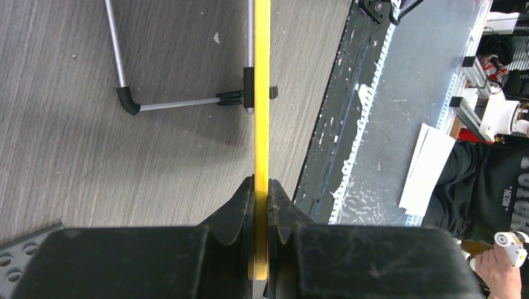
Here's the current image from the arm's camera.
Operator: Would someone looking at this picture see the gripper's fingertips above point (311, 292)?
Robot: yes
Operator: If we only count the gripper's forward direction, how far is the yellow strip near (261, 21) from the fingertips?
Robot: 1.5cm
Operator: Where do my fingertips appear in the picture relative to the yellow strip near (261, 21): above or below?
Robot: below
